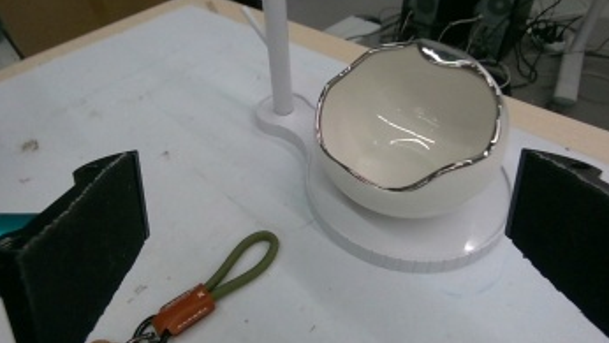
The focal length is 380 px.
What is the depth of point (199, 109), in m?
0.437
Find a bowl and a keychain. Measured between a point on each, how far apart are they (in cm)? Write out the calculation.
Bowl: at (412, 115), depth ≈ 31.4 cm
Keychain: at (190, 306), depth ≈ 25.2 cm
Difference across the image ≈ 21.3 cm
Depth difference = 31.4 - 25.2 = 6.2 cm
Straight-line distance = √(difference across the image² + depth difference²) = √(21.3² + 6.2²) = 22.2 cm
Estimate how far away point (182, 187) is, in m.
0.350
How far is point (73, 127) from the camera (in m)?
0.430
